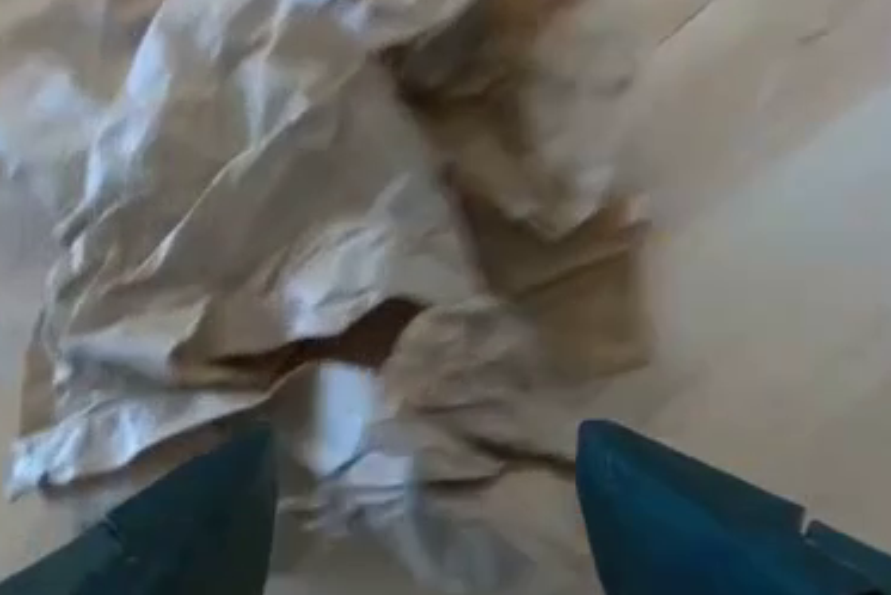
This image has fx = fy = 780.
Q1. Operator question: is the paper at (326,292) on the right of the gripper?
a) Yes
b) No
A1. b

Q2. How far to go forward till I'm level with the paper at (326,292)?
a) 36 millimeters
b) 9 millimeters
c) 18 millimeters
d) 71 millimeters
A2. a

